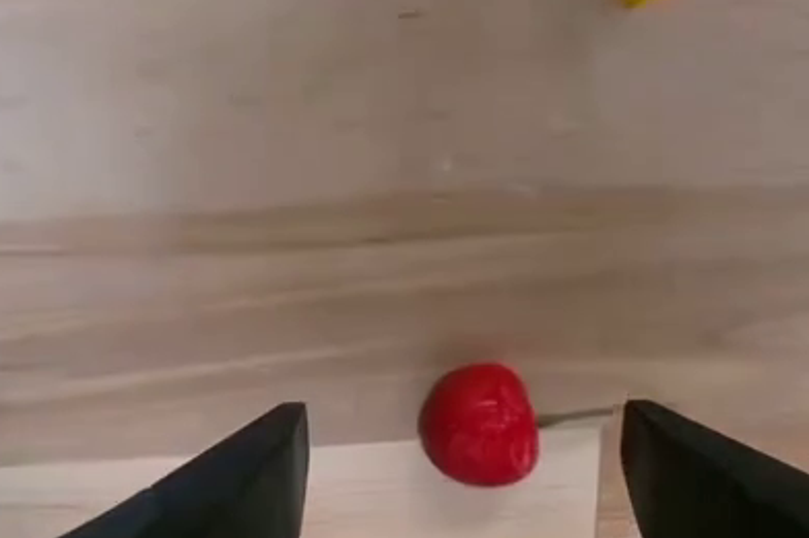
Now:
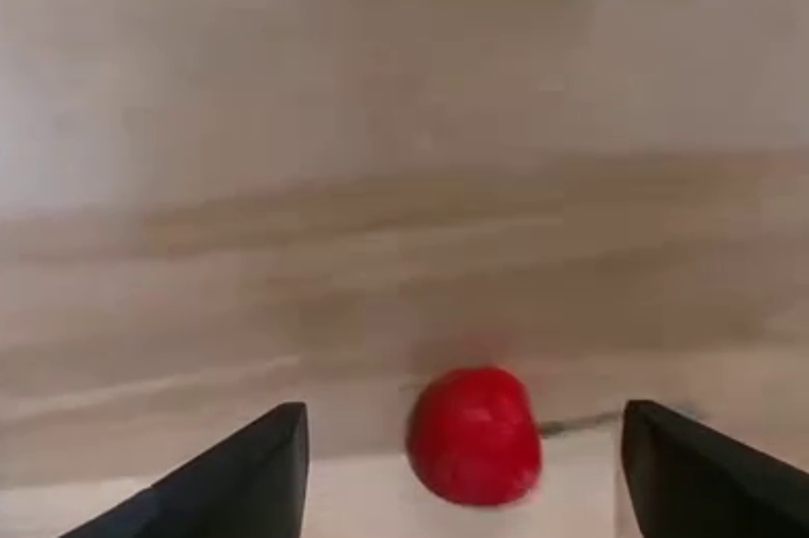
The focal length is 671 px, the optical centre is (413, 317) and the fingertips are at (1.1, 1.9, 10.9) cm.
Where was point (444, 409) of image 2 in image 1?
[454, 399]
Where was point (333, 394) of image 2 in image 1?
[354, 384]
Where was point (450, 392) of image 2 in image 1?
[460, 385]
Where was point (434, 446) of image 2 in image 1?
[444, 432]
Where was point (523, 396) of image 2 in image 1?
[522, 391]
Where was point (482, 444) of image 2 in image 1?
[487, 432]
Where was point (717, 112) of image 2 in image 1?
[701, 154]
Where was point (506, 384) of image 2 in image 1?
[508, 379]
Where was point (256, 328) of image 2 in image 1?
[286, 323]
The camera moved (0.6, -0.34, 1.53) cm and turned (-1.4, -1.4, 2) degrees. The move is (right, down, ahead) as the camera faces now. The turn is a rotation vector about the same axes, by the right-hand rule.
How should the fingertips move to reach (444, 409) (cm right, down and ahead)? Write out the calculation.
In image 1: (454, 399)
Lens distortion: small
Without the rotation = (454, 399) rotated by (1.4, 1.4, -2) degrees = (473, 381)
Disparity in x = 473 − 444 = 29 px
Pixels from centre = 473 − 413 = 60 px
Depth = (focal length × move right − pixels from centre × move ahead) / disparity = (671 × 0.6 − 60 × 1.53) / 29 = (402.6 − 91.8) / 29 = 310.8 / 29 = 10.7 cm
Right of the camera = (x − centre x) × depth / focal length = (444 − 413) × 10.7 / 671 = 0.5 cm
Down from the camera = (y − centre y) × depth / focal length = (409 − 317) × 10.7 / 671 = 1.5 cm
From the fingertips = (right, down, depth) − fingertips = (0.5, 1.5, 10.7) − (1.1, 1.9, 10.9) = (-0.6, -0.4, -0.2) cm
Would closing now pinch that exact spot? yes
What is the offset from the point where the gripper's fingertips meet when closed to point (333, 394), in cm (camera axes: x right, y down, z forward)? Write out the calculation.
In image 1: (354, 384)
Lens distortion: small
Without the rotation = (354, 384) rotated by (1.4, 1.4, -2) degrees = (373, 369)
Disparity in x = 373 − 333 = 40 px
Pixels from centre = 373 − 413 = -40 px
Depth = (focal length × move right − pixels from centre × move ahead) / disparity = (671 × 0.6 − (-40) × 1.53) / 40 = (402.6 − (-61.2)) / 40 = 463.8 / 40 = 11.6 cm
Right of the camera = (x − centre x) × depth / focal length = (333 − 413) × 11.6 / 671 = -1.4 cm
Down from the camera = (y − centre y) × depth / focal length = (394 − 317) × 11.6 / 671 = 1.3 cm
From the fingertips = (right, down, depth) − fingertips = (-1.4, 1.3, 11.6) − (1.1, 1.9, 10.9) = (-2.5, -0.6, 0.7) cm
Would closing now pinch that exact spot? maybe
